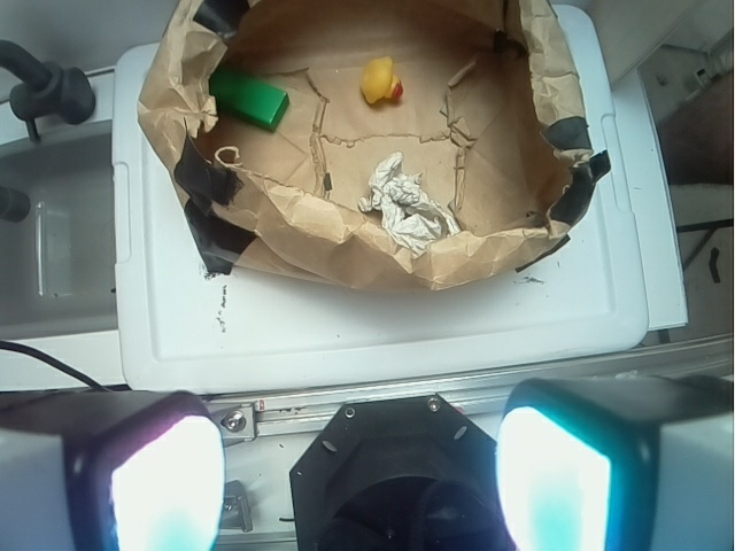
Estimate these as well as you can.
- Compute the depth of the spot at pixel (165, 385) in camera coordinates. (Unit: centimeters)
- 32.6 centimeters
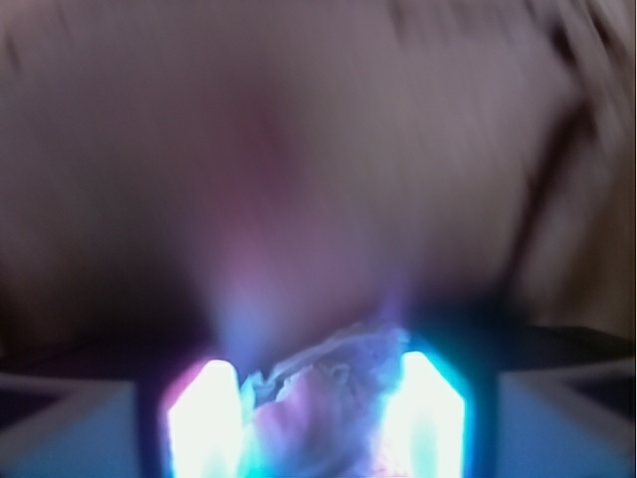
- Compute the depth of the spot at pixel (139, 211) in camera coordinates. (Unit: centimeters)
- 7.2 centimeters
